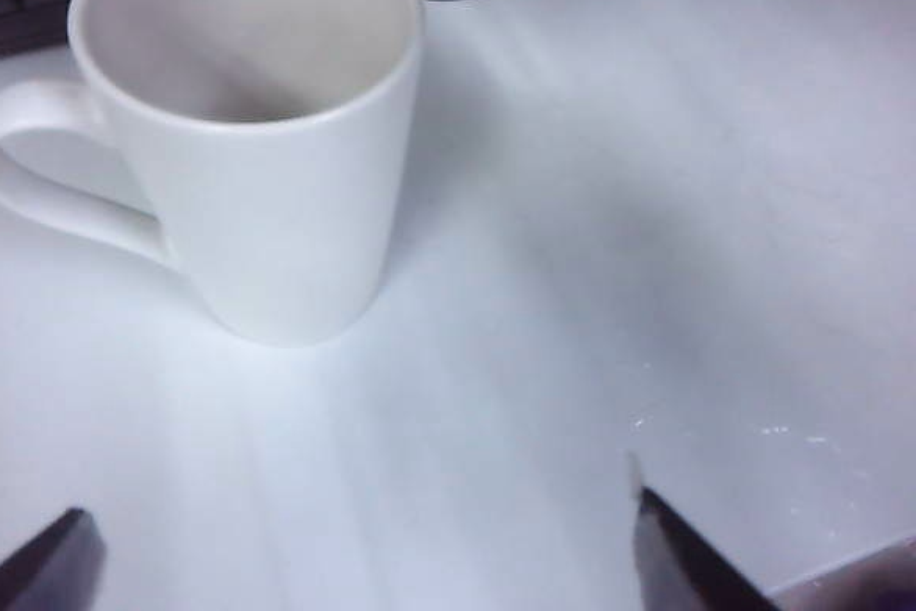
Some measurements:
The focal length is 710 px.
**Question:** Suppose a fan blew on the white cup from the side that faces away from the centre of the picture. Which way would it get pushed, left or right?
**Answer:** Right

**Question:** In standard image coordinates, is the x value of the white cup less than half the image width?
**Answer:** Yes

